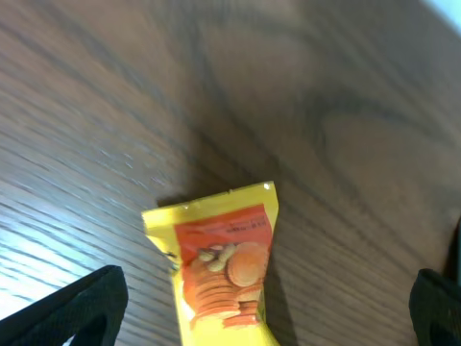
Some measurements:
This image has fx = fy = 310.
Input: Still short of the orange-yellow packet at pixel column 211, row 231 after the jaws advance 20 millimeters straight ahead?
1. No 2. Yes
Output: 2
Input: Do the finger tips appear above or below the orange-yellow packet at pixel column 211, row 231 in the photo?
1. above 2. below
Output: 2
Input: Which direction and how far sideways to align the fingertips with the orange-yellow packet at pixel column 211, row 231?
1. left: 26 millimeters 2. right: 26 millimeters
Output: 1
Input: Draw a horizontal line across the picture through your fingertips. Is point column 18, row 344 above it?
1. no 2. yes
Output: 1
